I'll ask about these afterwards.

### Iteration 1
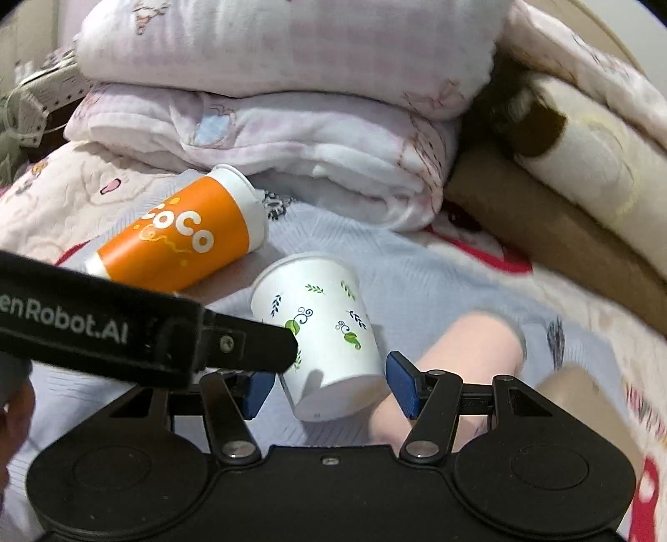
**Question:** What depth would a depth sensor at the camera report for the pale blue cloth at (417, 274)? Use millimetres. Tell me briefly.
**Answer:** The camera is 284 mm from the pale blue cloth at (417, 274).

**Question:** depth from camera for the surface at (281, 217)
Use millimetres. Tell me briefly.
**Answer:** About 308 mm from the camera.

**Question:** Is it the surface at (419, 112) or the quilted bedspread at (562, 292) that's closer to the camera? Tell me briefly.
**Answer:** The surface at (419, 112) is the nearer one.


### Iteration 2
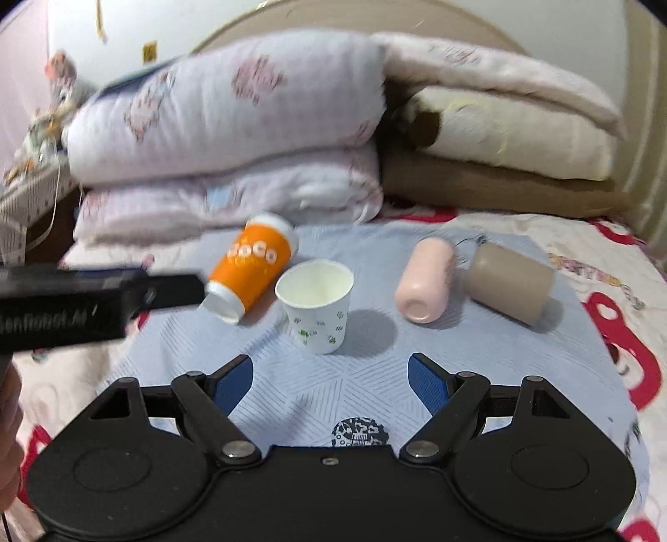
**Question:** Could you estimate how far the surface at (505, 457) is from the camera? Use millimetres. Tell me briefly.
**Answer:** It's about 50 mm away.

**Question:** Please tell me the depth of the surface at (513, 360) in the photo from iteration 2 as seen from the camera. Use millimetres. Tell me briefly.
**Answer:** The surface at (513, 360) in the photo from iteration 2 sits about 295 mm away.

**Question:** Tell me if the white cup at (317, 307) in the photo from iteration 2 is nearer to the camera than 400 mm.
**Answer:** Yep.

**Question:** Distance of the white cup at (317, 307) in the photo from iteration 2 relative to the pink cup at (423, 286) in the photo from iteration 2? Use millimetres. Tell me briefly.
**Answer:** Roughly 124 mm.

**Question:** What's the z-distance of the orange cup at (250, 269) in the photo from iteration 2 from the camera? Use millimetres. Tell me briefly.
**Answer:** Around 360 mm.

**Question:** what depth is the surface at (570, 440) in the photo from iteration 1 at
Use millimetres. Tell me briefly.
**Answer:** The depth is 49 mm.

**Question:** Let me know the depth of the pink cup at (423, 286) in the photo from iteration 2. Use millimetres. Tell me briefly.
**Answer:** It's about 323 mm away.

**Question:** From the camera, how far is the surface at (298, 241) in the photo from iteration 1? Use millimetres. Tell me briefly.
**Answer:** Maybe 292 mm.

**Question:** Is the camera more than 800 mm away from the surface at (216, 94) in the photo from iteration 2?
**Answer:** Nope.

